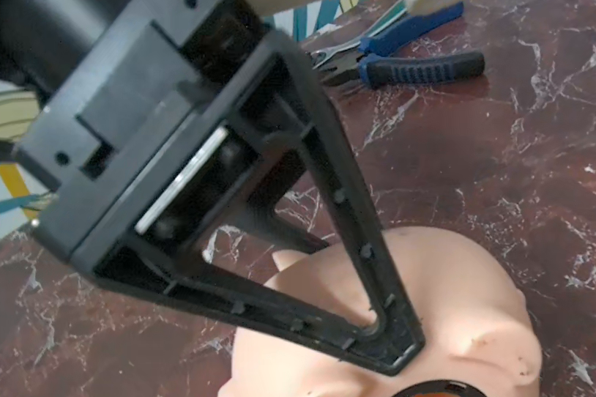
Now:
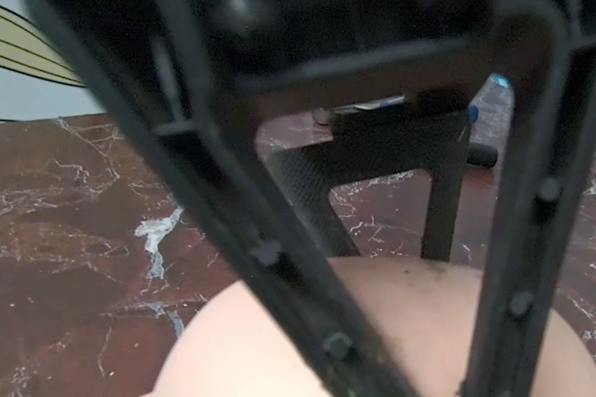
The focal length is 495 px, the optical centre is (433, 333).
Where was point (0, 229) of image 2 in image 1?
[95, 304]
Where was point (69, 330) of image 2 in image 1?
[162, 383]
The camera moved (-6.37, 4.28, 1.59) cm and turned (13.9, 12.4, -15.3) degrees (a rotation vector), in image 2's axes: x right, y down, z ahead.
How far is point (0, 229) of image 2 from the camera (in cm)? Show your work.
Match in image 1: (95, 304)
Lens distortion: small, but non-square pixels can throw off triangulation
Depth by eye: about 29.0 cm
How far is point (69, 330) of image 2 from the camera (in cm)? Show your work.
Match in image 1: (162, 383)
Lens distortion: small
Corrected for the turn = (162, 383) rotated by (-13.9, -12.4, 15.3) degrees = (-36, 420)
Parallax in x = -36 - 69 = -105 px
Pixels from centre = -36 - 433 = -469 px
Depth = (focal length * move right - pixels from centre * move ahead) / parallax = (495 * (-6.37) - (-469) * 1.59) / (-105) = (-3153.15 - (-745.71)) / (-105) = -2407.44 / (-105) = 22.9 cm
